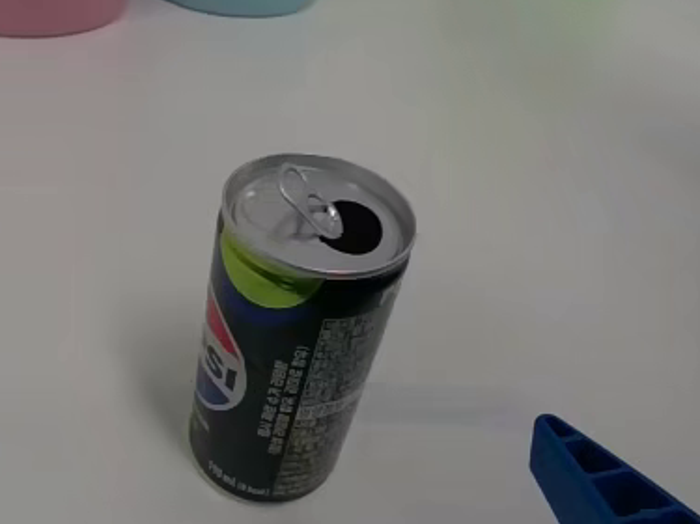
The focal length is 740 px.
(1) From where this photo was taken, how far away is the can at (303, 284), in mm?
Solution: About 179 mm.
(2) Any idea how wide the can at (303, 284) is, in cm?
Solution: Looks like 4.9 cm.
